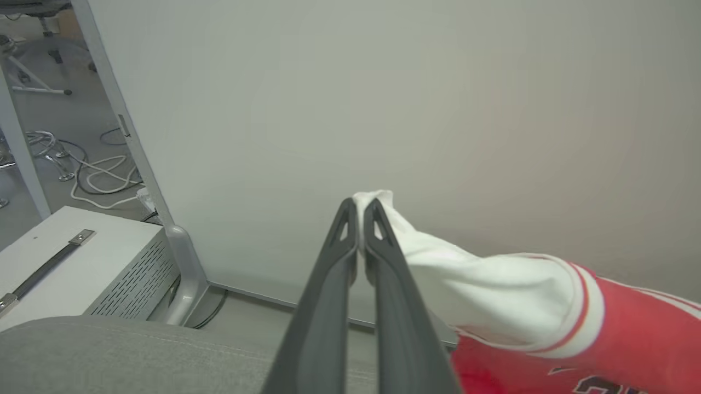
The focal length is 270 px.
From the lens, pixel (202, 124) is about 331 mm away.
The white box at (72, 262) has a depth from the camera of 468 mm.
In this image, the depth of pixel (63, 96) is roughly 1413 mm.
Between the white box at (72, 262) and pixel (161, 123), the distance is 368 mm.
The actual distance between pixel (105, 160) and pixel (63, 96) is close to 878 mm.
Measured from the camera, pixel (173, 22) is 266 mm away.
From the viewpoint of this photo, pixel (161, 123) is 345 mm away.
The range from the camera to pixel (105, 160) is 997 mm.
